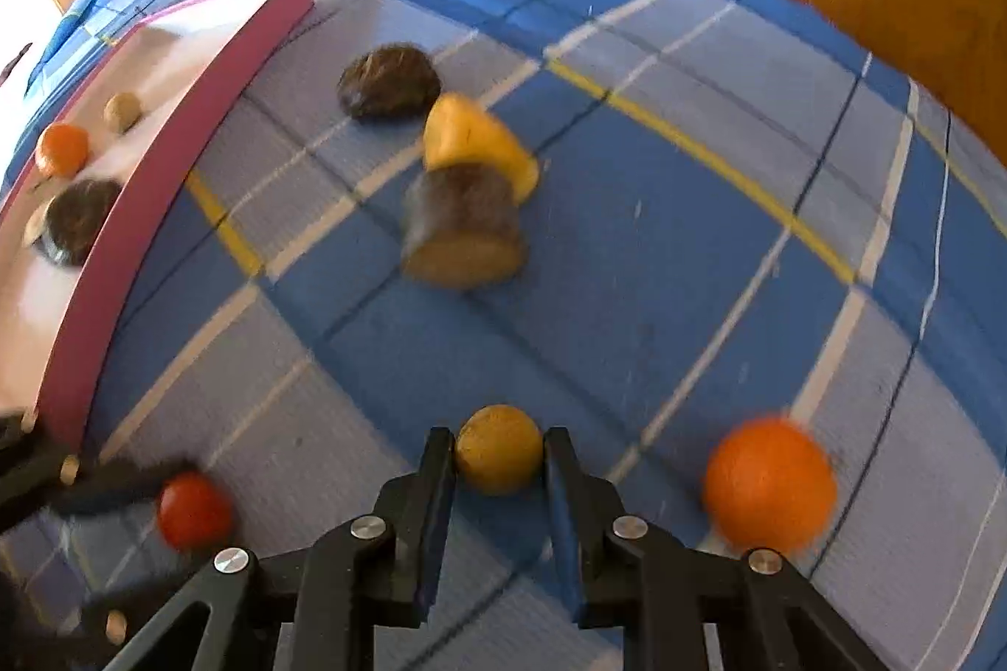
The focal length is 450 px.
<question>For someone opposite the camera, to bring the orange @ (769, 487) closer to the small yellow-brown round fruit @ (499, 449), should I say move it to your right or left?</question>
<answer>right</answer>
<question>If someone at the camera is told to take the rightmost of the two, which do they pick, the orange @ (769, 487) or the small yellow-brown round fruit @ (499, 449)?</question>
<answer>the orange</answer>
